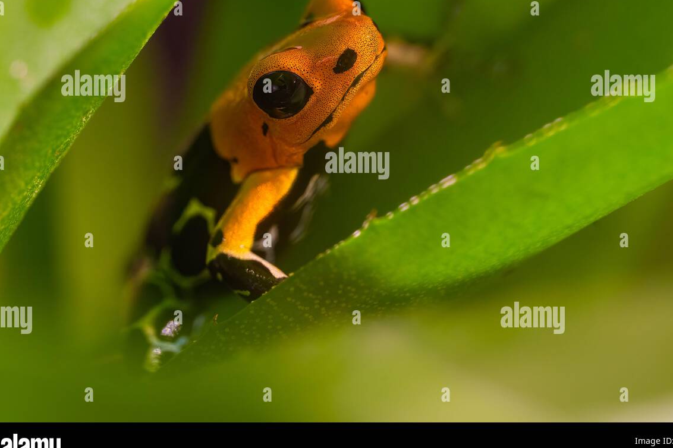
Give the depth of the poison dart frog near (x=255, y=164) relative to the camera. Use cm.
5.1cm from the camera.
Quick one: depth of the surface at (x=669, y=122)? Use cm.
Close to 3.2cm.
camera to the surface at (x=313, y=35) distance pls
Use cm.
Estimated at 4.5cm.
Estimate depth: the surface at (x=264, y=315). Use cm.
It's 3.6cm away.
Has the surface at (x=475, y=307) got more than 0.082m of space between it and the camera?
no
